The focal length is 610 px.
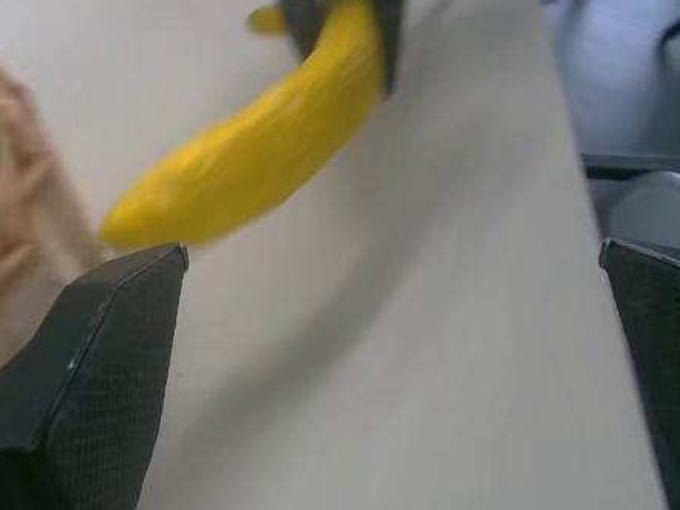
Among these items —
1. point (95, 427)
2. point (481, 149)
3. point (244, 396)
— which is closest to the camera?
point (95, 427)

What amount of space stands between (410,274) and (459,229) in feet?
0.112

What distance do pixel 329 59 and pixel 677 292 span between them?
0.155 m

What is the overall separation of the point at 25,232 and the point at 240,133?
7.0 cm

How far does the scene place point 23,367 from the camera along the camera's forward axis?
6.4cm

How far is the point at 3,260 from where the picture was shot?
167 mm

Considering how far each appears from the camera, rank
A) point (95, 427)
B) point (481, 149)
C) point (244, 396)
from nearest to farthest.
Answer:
point (95, 427), point (244, 396), point (481, 149)

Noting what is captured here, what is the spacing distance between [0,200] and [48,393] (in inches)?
5.24

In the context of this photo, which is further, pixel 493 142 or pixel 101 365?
pixel 493 142

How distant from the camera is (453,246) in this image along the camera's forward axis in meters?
0.278

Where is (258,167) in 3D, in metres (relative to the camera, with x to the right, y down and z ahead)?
(-0.026, -0.028, 0.195)

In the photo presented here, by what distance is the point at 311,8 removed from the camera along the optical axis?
231 millimetres

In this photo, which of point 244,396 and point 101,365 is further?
point 244,396

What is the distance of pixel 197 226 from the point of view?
0.193 meters

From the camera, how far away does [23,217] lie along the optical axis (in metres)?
0.175

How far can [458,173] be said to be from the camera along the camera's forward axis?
30.0cm

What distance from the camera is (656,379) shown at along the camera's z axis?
86 mm

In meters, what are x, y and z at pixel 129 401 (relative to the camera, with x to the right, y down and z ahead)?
(-0.026, 0.018, 0.074)

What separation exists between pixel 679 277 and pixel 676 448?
0.89 inches

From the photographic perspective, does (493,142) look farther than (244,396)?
Yes

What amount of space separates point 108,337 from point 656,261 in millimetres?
77

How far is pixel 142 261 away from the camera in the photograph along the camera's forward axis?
0.088 metres

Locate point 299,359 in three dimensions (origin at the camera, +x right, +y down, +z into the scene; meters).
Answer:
(-0.017, 0.042, 0.248)
